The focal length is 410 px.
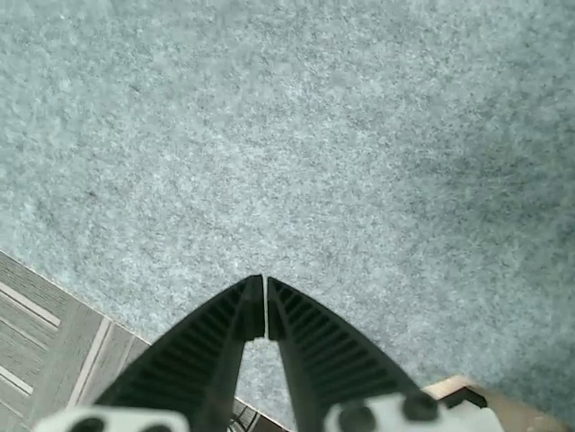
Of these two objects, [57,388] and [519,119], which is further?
[57,388]

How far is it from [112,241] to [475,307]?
0.654 feet

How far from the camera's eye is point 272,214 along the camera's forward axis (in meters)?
0.222

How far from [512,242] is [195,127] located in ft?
0.583

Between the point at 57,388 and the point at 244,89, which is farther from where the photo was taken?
the point at 57,388

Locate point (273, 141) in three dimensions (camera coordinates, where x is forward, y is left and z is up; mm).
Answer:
(227, 3, 39)

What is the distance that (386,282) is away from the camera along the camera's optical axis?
0.721ft

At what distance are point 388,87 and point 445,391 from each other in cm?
16.1

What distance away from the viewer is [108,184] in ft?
0.758

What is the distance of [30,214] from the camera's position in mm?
239

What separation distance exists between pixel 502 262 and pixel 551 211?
35 mm

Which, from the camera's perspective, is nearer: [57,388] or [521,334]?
[521,334]

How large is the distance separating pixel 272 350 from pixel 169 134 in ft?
0.432

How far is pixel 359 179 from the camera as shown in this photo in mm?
221

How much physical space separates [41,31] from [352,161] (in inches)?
7.35

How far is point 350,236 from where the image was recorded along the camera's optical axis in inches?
8.75

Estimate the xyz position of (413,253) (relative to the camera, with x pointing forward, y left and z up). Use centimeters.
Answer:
(21.7, -7.1, -2.2)

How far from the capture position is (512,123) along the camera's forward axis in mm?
204

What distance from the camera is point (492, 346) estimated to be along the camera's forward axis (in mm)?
215

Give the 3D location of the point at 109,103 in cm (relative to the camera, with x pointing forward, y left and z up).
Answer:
(22.7, 9.5, 6.0)

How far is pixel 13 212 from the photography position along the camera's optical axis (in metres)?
0.241
